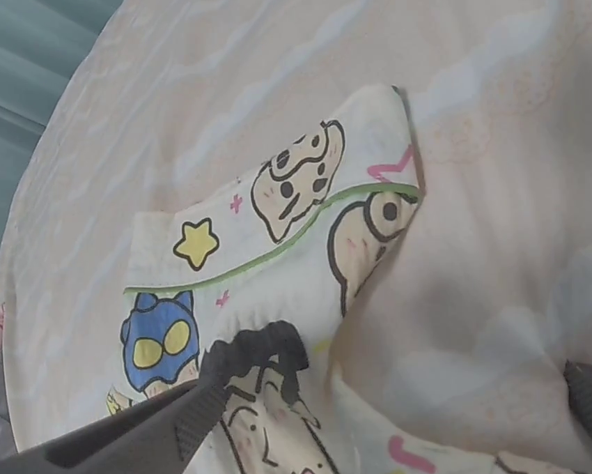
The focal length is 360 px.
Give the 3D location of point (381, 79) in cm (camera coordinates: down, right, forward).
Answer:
(-5.7, 3.0, 12.1)

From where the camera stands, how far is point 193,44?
26.4 centimetres

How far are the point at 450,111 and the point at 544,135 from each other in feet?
0.099

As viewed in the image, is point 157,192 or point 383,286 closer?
point 383,286

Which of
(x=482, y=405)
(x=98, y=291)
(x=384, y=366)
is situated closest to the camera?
(x=482, y=405)

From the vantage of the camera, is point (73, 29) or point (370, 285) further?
point (73, 29)

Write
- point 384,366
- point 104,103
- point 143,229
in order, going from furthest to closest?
point 104,103 > point 143,229 > point 384,366

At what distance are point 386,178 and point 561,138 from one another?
49 millimetres

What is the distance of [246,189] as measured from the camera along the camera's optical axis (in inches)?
5.84

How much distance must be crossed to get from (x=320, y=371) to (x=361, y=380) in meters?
0.012

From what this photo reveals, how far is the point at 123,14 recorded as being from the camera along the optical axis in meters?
0.645

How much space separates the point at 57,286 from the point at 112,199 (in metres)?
0.159

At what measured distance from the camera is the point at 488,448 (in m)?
0.071

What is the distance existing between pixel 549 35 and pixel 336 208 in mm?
83

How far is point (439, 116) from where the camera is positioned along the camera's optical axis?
100 mm

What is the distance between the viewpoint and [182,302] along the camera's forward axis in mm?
155

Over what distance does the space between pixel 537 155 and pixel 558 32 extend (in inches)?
1.64

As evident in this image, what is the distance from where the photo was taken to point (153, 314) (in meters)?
0.161

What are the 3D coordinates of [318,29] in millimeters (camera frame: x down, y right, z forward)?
(-99, 7, 159)

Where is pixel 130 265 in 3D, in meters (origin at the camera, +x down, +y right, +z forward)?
(0.015, -0.081, 0.176)

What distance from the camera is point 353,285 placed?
0.323 ft

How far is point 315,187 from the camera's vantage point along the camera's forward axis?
12.2cm
